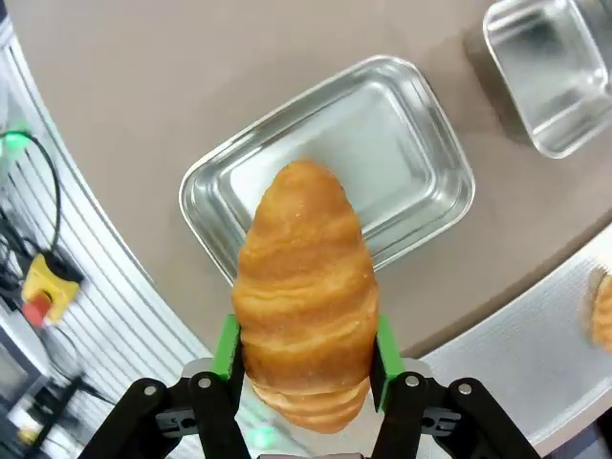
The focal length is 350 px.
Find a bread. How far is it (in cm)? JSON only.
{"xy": [304, 295], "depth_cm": 11.2}
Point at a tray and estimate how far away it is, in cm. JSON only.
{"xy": [373, 123], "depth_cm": 25.5}
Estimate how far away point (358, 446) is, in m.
0.372
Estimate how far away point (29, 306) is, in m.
0.365
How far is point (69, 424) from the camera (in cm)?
55.0
